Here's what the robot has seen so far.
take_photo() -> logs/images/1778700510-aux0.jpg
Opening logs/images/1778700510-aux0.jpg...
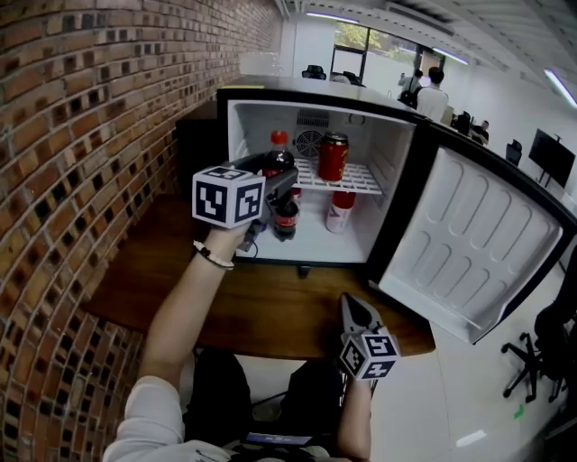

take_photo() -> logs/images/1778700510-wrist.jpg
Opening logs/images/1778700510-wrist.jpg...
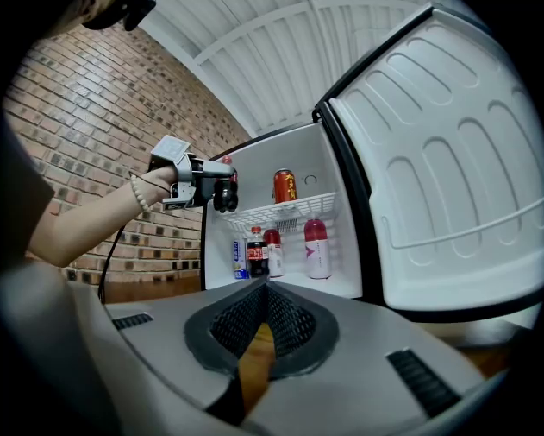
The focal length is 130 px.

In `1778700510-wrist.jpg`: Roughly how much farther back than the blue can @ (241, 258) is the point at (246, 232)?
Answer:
5.2 in
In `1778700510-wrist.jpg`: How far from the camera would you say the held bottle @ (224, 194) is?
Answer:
11.6 in
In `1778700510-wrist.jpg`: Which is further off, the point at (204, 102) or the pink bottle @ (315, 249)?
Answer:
the point at (204, 102)
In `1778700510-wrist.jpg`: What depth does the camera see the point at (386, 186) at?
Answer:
5.7 in
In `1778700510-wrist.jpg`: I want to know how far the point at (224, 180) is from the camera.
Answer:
11.9 in
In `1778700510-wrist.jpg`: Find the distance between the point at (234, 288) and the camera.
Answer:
3.5 in
